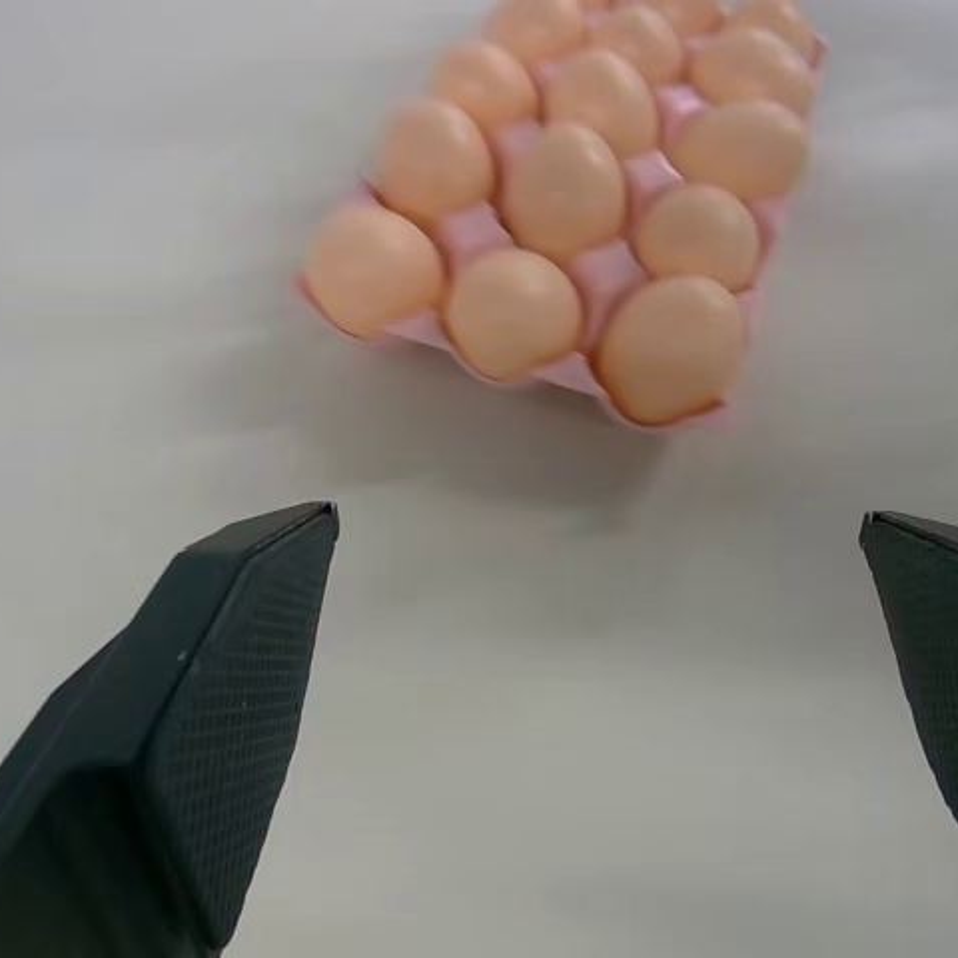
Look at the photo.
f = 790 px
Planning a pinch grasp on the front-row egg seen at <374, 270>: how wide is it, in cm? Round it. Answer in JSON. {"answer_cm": 4}
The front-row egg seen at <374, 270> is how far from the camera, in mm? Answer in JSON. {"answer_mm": 224}
